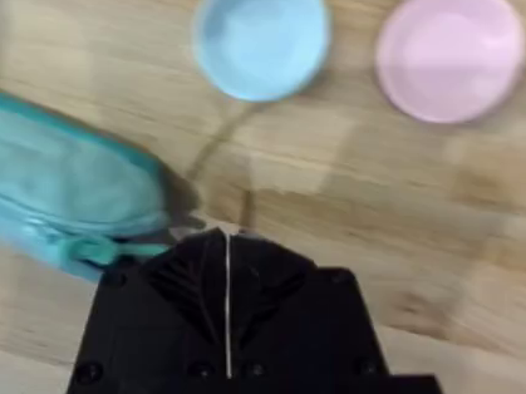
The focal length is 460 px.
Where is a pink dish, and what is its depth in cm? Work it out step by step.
Position in the image: (451, 44)
Edges: (377, 57), (524, 57)
Size in the image = 524 - 377 = 147 px
Actual size: about 8.1 cm
Depth = focal length * actual size / size in the image = 460 * 8.1 / 147 = 25.3 cm
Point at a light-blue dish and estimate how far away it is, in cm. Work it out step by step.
Position in the image: (261, 30)
Edges: (195, 47), (328, 47)
Size in the image = 328 - 195 = 133 px
Actual size: about 8.0 cm
Depth = focal length * actual size / size in the image = 460 * 8.0 / 133 = 27.7 cm
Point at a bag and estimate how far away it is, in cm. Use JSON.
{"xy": [47, 185], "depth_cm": 24.5}
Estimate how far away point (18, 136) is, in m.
0.27
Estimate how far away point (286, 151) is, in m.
0.30
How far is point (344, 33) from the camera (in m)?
0.28
